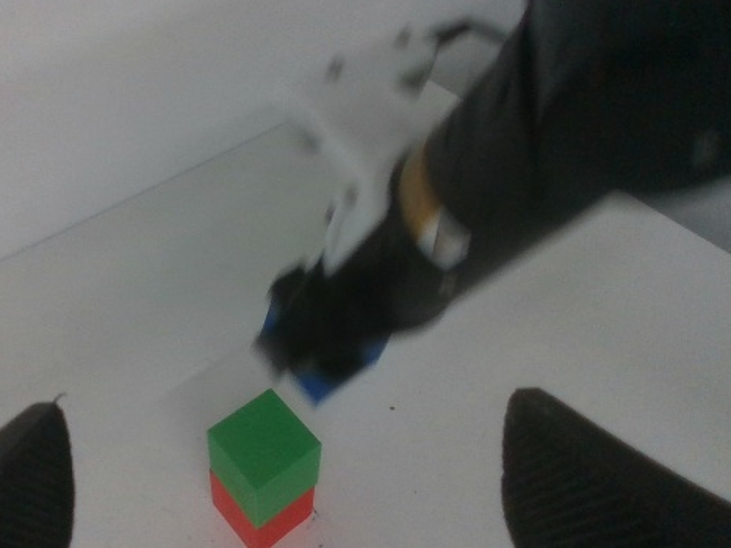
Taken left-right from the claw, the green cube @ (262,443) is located 0.5 cm to the left.
